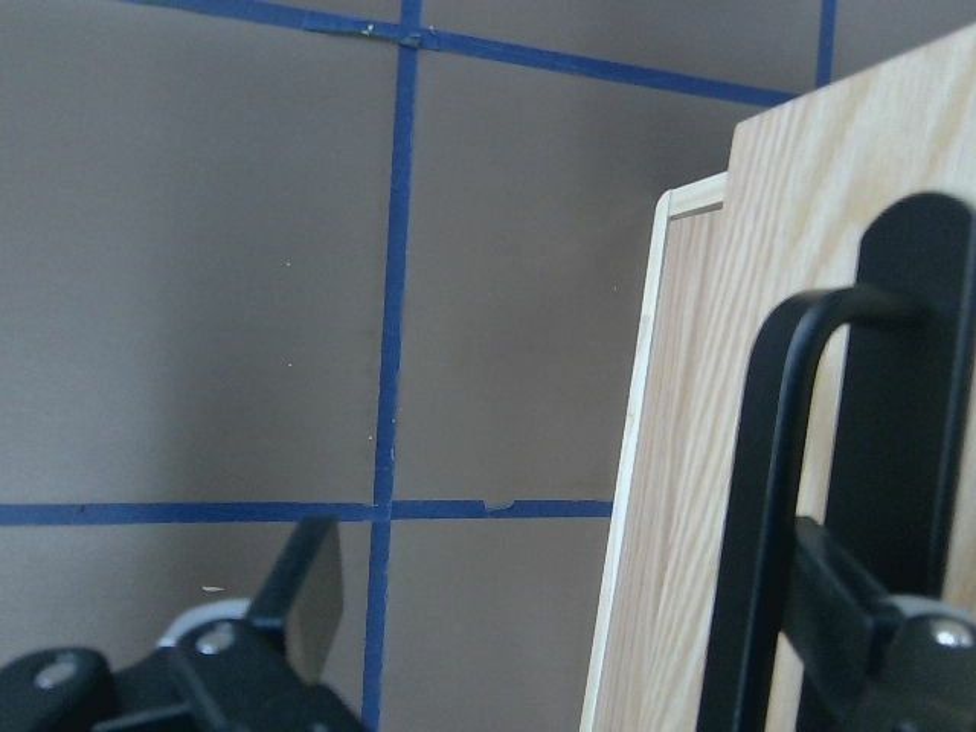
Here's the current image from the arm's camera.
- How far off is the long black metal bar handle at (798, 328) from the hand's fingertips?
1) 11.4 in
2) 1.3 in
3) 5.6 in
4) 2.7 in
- 4)
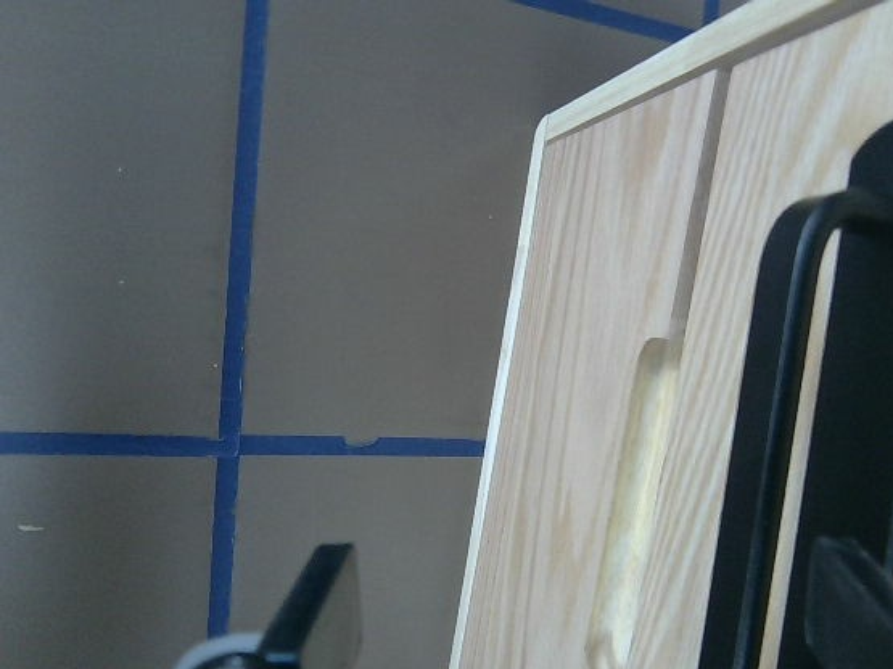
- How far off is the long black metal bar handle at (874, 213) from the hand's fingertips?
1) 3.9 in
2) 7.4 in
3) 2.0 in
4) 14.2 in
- 1)
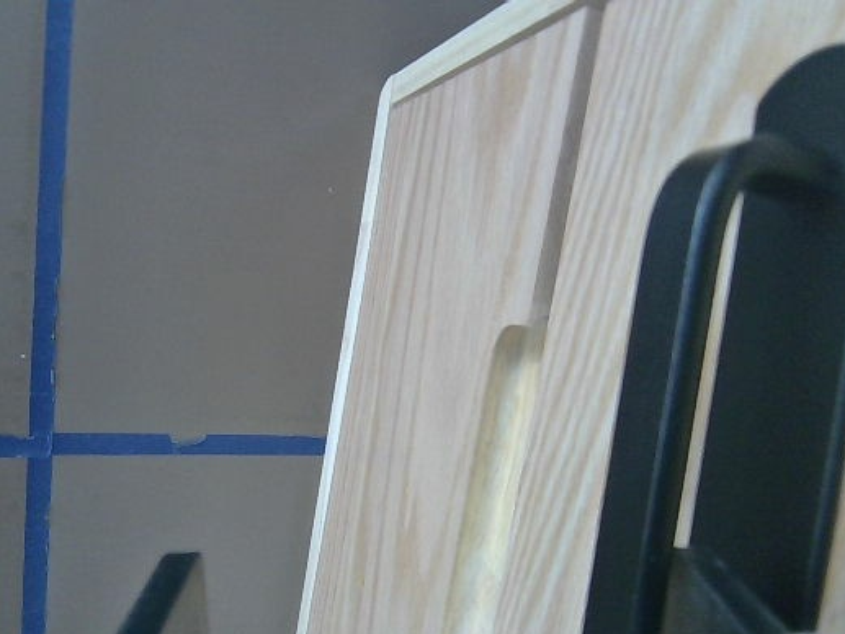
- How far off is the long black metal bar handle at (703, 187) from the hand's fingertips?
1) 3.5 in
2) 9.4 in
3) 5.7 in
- 1)
